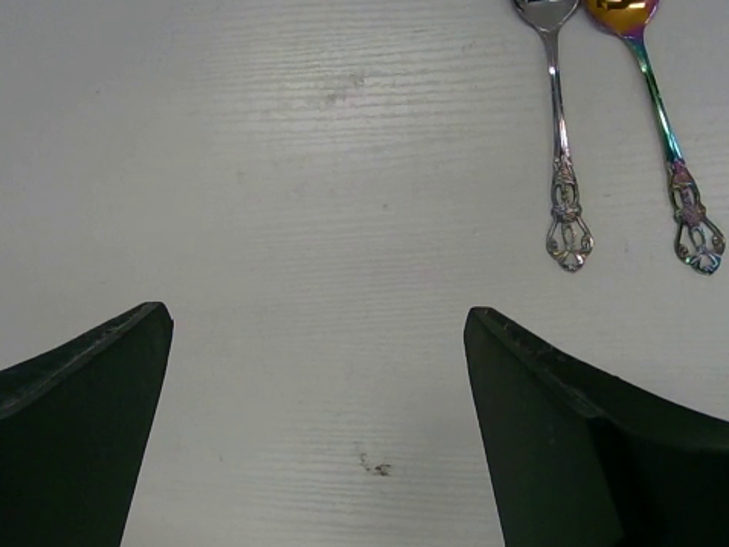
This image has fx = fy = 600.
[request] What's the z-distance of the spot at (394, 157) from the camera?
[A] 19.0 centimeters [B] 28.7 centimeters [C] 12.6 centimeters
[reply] B
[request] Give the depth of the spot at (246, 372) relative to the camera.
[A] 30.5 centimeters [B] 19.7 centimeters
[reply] A
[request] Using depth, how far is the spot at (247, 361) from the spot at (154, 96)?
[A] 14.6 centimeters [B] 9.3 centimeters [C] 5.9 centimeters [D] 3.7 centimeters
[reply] A
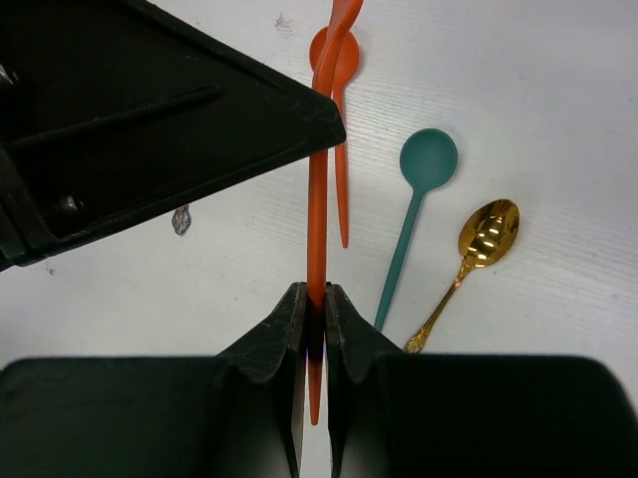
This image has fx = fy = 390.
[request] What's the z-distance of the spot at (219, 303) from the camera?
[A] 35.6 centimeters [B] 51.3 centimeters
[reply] A
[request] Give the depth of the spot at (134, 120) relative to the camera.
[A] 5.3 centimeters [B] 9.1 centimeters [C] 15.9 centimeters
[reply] B
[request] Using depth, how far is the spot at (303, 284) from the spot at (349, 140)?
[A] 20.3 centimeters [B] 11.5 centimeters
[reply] A
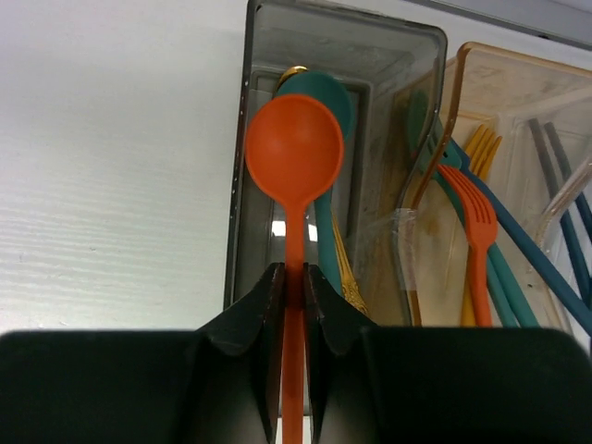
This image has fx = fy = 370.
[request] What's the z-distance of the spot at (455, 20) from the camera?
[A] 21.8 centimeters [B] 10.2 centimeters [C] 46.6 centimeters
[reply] A
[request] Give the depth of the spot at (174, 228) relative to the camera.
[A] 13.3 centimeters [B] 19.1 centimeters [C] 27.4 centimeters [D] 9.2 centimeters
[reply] B
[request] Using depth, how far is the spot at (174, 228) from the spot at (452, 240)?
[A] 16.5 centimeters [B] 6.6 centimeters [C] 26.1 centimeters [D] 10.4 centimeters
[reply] A
